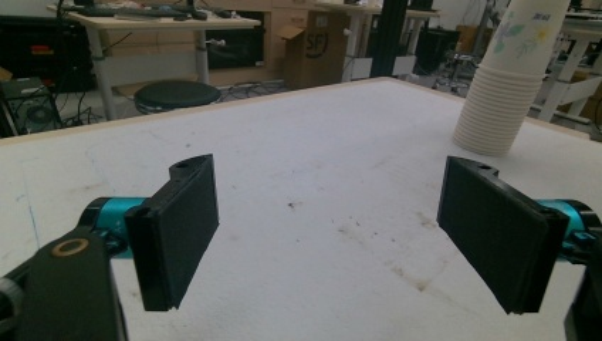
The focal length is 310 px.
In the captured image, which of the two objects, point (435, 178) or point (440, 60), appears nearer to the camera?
point (435, 178)

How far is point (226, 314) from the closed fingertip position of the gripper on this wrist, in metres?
0.109

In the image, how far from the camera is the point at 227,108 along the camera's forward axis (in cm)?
46.4

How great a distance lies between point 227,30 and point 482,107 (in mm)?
2526

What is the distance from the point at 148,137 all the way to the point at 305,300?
0.906ft

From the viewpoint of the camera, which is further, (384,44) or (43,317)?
(384,44)

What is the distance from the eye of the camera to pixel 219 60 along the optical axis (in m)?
2.585

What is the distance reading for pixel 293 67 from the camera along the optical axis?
2.699 meters

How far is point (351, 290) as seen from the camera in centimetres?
19.6

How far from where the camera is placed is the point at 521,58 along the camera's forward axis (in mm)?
340

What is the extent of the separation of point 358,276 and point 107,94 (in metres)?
1.752

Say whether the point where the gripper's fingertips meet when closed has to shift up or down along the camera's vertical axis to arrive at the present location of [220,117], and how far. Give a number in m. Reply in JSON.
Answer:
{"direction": "up", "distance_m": 0.082}

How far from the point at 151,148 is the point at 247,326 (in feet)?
0.792

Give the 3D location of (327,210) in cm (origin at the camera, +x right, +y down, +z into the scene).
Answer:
(2.2, 3.5, 26.7)

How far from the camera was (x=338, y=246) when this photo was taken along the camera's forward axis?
230 millimetres

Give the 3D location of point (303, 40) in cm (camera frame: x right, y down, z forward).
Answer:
(1.6, -105.4, 249.8)

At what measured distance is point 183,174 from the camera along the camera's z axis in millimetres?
86

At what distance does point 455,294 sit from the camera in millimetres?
200

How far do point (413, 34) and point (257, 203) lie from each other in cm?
293.2

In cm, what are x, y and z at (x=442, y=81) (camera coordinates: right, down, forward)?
(148.3, -93.2, 322.7)

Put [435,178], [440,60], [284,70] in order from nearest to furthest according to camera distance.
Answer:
[435,178]
[284,70]
[440,60]

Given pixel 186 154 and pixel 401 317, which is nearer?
pixel 401 317

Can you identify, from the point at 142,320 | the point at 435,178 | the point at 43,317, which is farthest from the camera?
the point at 435,178

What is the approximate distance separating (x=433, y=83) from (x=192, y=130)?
128.33 inches

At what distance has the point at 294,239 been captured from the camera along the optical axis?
0.233 m

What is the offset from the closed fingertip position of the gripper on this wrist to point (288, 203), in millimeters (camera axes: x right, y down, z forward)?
(-20, 22, 158)

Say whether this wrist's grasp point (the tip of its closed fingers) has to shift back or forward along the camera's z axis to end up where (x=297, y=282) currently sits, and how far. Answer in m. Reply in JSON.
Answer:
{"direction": "forward", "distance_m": 0.085}
